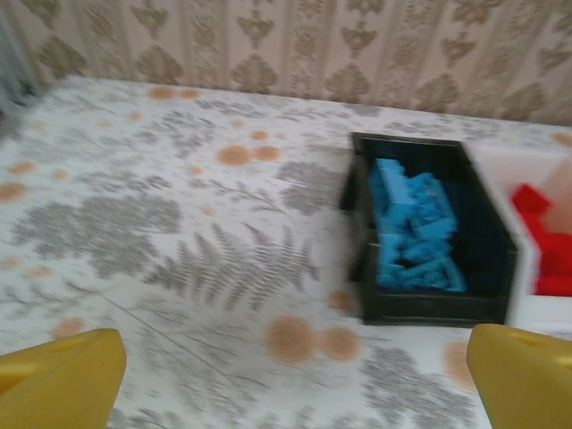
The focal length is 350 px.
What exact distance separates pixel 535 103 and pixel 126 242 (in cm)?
61.9

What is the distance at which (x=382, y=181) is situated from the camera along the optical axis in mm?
342

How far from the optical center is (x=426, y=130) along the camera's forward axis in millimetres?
510

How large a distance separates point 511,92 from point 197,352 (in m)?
0.573

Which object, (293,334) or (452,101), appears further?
(452,101)

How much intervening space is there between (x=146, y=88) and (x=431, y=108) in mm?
444

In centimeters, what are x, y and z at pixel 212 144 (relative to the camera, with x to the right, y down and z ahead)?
(-9.8, -9.0, 44.3)

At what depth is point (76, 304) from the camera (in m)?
0.287

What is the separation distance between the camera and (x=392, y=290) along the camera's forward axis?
0.881ft

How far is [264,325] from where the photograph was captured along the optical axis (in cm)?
28.9

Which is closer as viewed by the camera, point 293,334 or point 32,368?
point 32,368

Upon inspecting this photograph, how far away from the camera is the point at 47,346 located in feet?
0.262

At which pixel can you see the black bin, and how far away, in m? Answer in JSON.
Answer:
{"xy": [430, 308], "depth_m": 0.268}

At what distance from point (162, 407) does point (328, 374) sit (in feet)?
0.402

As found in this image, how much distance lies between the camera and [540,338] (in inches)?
3.14

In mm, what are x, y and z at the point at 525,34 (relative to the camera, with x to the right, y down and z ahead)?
(324, -247, 471)

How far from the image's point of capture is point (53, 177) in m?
0.381

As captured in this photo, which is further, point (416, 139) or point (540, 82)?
point (540, 82)
